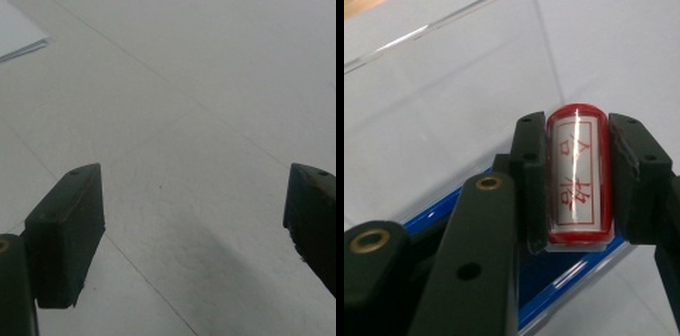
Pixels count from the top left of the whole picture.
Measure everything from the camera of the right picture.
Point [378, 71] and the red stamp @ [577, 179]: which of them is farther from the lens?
Point [378, 71].

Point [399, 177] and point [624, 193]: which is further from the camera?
Point [399, 177].

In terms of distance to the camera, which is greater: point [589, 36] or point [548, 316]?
Point [589, 36].

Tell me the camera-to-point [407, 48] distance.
26.7 cm.

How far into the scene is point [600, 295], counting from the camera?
16.1 cm.

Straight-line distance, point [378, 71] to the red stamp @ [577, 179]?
21.9 cm.

